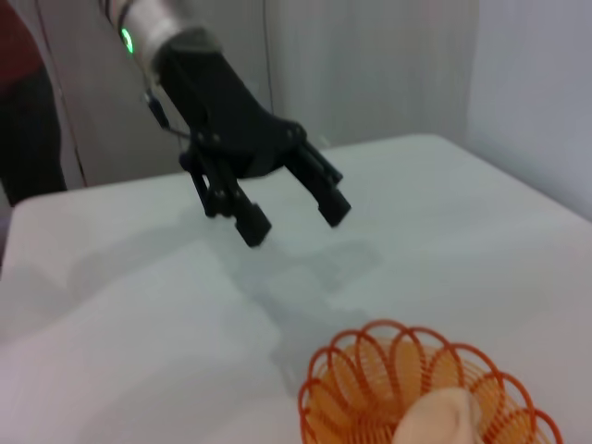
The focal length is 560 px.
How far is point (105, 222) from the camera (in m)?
0.661
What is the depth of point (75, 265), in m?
0.579
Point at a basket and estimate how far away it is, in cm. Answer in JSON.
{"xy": [375, 369], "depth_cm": 38.6}
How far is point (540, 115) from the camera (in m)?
0.705
